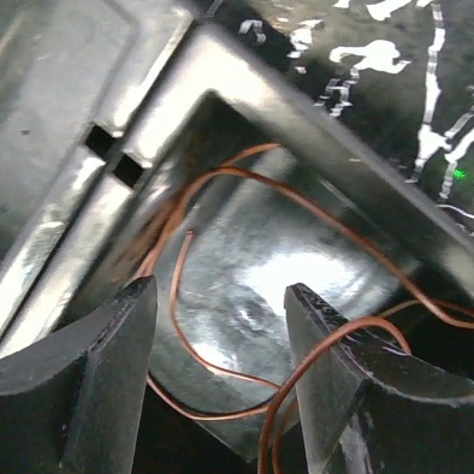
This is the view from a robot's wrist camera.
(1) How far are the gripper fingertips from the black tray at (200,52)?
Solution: Something like 0.080 m.
